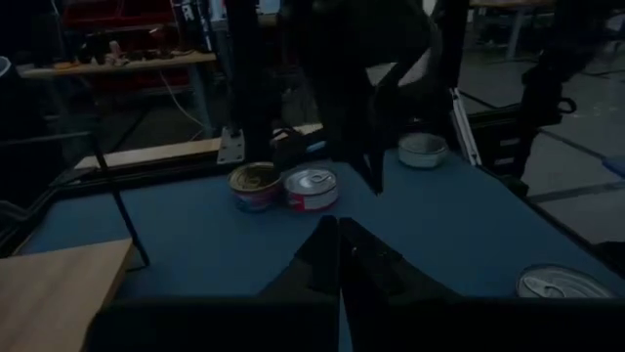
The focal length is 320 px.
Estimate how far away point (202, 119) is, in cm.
304.0
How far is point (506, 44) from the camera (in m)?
4.542
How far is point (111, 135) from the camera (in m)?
3.064
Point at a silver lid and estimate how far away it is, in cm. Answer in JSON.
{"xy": [311, 181], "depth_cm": 48.3}
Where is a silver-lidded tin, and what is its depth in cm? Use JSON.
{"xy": [548, 282], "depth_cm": 29.6}
